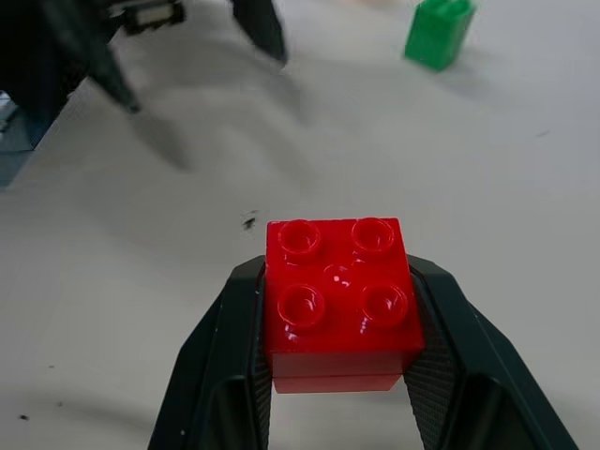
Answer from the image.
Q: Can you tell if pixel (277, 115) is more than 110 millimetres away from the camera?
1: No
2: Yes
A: 2
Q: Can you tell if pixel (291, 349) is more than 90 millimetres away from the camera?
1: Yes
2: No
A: 2
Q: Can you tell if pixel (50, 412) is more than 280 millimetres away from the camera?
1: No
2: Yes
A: 1
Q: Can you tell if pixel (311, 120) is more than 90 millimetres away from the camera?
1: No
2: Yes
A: 2
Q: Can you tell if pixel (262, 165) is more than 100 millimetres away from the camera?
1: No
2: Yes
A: 2
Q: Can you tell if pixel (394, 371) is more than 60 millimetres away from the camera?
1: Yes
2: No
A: 1
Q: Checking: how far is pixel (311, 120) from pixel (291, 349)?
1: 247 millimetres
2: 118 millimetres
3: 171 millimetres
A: 3
